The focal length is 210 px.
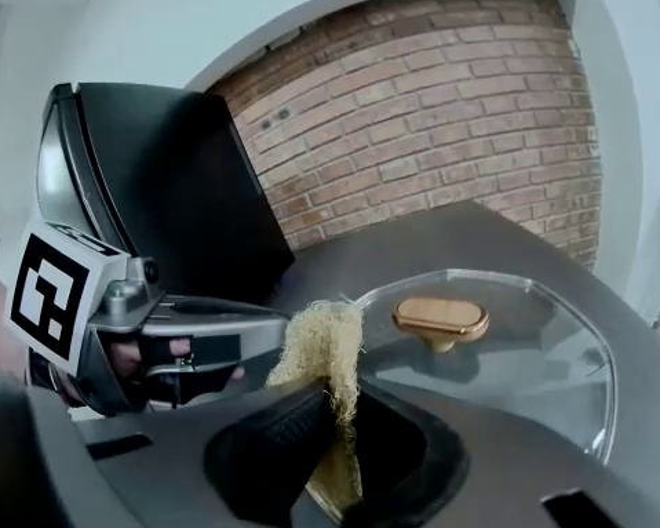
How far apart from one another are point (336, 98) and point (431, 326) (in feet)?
2.242

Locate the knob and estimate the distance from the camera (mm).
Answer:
(441, 319), 136 mm

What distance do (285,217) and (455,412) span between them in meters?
0.760

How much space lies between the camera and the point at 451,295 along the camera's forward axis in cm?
24.9

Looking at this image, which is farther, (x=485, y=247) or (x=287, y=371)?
(x=485, y=247)

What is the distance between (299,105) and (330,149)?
0.576 ft

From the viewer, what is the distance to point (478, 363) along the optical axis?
0.503 feet

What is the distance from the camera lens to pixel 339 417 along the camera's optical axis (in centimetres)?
9.3

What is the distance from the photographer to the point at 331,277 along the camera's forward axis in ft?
1.465

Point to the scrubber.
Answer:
[327, 346]

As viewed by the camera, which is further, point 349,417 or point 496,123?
point 496,123

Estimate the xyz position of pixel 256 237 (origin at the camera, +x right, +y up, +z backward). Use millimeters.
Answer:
(-164, 59, -458)

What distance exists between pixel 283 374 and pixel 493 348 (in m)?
0.191

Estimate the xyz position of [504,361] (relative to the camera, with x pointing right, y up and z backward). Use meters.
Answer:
(0.157, -0.088, -0.141)

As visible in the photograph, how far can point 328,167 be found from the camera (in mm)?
643

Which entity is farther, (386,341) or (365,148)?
(365,148)

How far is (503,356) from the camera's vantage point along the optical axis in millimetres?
146

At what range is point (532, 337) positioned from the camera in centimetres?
14.3

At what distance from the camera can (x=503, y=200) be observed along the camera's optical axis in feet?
1.774
